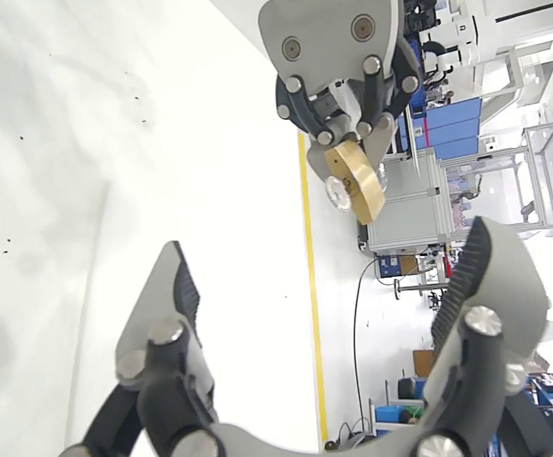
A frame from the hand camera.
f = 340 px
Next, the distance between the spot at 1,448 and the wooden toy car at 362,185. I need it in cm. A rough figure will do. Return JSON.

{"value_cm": 28}

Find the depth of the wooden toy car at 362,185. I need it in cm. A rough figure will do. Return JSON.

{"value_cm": 17}

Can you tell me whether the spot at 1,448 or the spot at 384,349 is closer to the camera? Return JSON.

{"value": "spot at 1,448"}

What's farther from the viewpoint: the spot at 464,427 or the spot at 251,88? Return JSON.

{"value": "spot at 251,88"}

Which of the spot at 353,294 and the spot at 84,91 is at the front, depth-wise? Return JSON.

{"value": "spot at 84,91"}

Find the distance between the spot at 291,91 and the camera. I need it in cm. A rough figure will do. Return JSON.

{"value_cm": 18}

